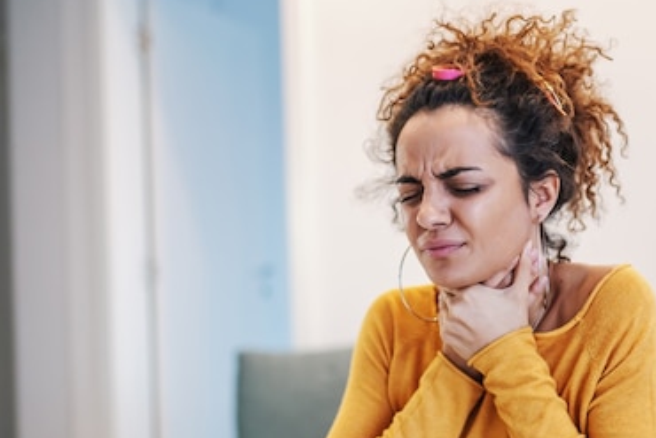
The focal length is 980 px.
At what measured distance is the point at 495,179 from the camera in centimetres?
112

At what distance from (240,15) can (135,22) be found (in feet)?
2.74

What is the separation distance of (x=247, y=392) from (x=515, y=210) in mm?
2034

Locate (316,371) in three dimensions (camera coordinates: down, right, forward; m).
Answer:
(0.47, -0.04, 2.98)

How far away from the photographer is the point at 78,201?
419cm

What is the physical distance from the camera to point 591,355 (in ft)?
3.64

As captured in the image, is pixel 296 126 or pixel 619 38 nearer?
pixel 619 38

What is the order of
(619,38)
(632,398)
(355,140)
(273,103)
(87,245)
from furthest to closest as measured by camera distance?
(273,103) → (87,245) → (355,140) → (619,38) → (632,398)

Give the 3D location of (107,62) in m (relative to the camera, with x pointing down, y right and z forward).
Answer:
(-0.63, -0.90, 4.13)

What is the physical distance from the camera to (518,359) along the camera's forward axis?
3.53 feet

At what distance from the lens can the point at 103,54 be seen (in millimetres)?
4126

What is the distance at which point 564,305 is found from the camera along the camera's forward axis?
119 cm

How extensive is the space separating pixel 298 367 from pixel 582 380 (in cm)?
196

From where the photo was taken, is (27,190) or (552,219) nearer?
(552,219)

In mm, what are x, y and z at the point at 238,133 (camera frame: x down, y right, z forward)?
(-394, -413, 4633)

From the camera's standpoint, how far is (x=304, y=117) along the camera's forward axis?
3547 millimetres

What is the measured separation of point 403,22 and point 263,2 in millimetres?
1938

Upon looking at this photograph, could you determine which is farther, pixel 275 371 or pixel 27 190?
pixel 27 190

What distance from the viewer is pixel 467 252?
1120mm

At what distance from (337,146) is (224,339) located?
138 centimetres

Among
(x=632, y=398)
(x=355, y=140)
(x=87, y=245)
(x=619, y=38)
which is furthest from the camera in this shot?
(x=87, y=245)

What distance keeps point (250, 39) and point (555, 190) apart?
3717mm

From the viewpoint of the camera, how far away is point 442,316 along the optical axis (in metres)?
1.14
